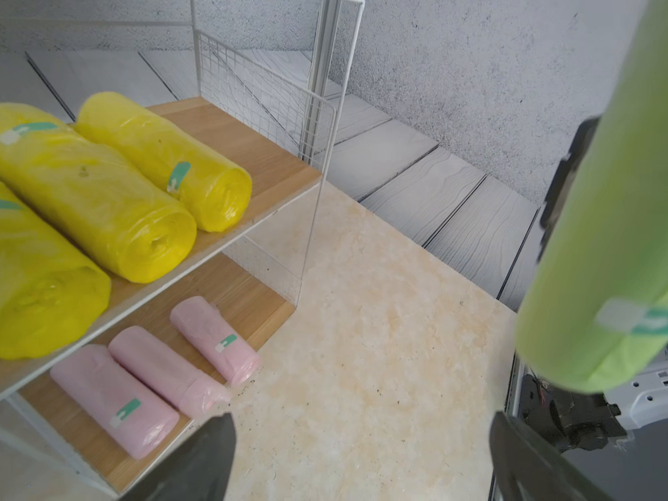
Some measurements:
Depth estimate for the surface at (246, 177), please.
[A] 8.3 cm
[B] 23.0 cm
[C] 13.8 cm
B
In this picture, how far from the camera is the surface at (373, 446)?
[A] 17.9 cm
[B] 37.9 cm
B
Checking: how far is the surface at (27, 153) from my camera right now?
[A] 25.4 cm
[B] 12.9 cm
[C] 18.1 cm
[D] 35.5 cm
C
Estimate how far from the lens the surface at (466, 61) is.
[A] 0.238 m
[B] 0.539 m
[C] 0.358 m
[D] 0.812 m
B
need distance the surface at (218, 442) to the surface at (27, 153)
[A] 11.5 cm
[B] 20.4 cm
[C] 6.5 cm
B
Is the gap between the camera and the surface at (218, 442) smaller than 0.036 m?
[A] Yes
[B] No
B
